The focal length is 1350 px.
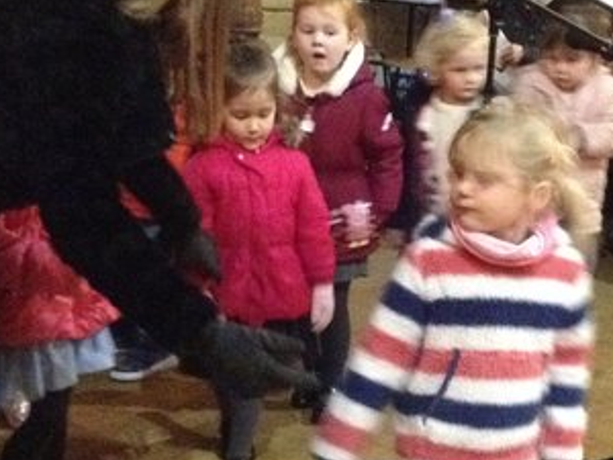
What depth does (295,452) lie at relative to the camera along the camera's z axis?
3458 millimetres

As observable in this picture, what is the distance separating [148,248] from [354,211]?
5.10 ft

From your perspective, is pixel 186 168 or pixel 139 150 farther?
pixel 186 168

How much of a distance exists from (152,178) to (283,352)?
1.26ft

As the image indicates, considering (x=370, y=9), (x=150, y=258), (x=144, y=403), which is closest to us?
(x=150, y=258)

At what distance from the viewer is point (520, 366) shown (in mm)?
2099

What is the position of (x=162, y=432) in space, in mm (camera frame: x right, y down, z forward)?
(-378, 532, 3558)

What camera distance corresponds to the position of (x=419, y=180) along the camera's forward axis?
3.38m

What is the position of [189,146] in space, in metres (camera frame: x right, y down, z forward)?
(-0.26, -0.19, 3.10)

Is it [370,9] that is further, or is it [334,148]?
[370,9]

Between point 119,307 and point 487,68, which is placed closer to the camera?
point 119,307

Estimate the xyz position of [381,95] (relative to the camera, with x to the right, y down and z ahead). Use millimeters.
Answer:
(189, -339, 3432)

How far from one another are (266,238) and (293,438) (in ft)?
2.34

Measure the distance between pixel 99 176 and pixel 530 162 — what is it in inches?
26.2

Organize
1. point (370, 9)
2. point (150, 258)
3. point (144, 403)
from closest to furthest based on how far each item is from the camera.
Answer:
1. point (150, 258)
2. point (144, 403)
3. point (370, 9)

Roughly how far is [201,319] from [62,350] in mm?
886

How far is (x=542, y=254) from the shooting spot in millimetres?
2131

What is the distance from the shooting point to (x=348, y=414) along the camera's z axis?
84.3 inches

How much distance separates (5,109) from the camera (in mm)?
1972

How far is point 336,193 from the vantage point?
136 inches

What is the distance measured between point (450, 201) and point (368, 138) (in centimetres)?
128

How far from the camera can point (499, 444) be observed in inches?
82.7

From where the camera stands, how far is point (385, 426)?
145 inches
